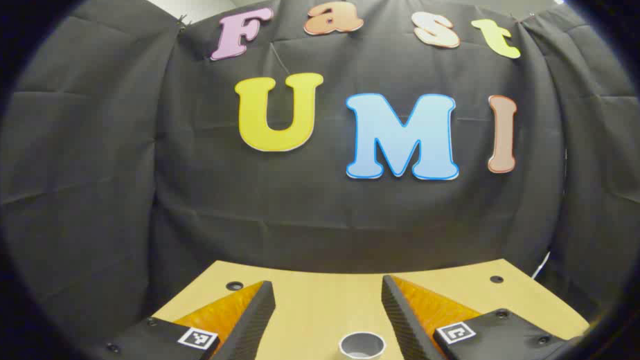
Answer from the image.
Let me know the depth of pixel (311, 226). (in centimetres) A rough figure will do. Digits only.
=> 78
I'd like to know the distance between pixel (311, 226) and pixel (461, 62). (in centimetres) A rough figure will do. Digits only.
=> 94
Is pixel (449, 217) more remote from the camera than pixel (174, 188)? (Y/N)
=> N
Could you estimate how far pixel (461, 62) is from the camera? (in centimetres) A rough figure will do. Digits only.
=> 62
